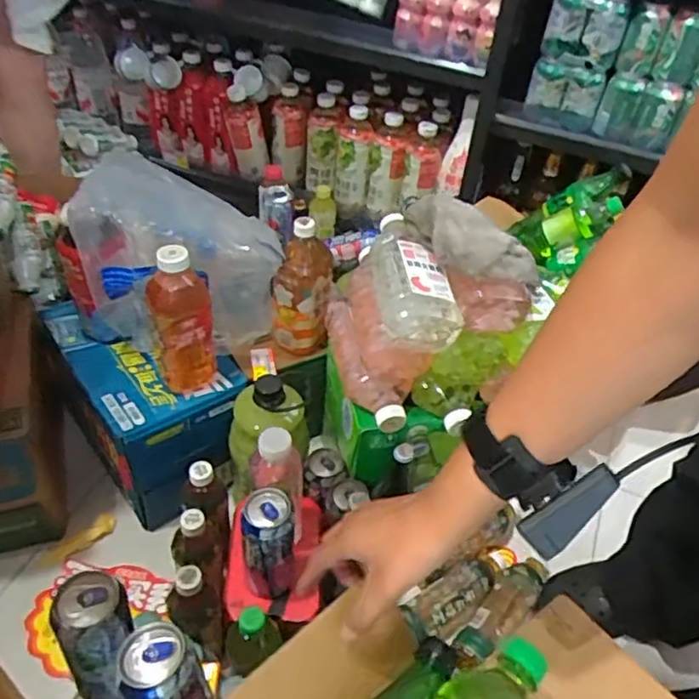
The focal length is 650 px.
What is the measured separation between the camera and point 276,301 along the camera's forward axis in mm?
998

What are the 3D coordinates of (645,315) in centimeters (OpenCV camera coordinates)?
(15.4, -1.8, 33.7)

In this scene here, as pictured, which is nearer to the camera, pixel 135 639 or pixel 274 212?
pixel 135 639

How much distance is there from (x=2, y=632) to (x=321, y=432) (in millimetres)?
559

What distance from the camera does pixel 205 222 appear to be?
86.7 cm

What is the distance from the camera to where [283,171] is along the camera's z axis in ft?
4.952

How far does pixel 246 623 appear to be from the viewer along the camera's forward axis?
72.6 centimetres

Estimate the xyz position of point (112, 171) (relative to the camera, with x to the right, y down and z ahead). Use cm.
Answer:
(-31.1, -23.4, 84.8)

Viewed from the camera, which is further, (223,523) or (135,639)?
(223,523)

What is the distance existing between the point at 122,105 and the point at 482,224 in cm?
113.8

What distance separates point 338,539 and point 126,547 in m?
0.670

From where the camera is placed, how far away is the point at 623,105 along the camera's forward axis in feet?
3.765

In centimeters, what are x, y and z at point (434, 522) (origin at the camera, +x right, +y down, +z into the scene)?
(5.5, 11.2, 42.0)

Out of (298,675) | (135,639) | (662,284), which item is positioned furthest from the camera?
(135,639)

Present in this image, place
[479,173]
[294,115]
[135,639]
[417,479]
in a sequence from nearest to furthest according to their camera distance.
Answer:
[135,639], [417,479], [479,173], [294,115]

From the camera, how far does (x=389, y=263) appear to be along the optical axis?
0.838 metres

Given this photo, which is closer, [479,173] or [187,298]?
[187,298]

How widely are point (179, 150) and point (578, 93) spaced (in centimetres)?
92.5

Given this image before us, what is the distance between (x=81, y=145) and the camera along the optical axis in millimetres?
1396

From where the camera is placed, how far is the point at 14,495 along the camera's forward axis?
0.894 m

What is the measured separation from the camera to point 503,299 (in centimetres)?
81.2

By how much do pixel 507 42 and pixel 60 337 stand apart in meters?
0.918

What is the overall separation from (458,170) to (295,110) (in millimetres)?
388
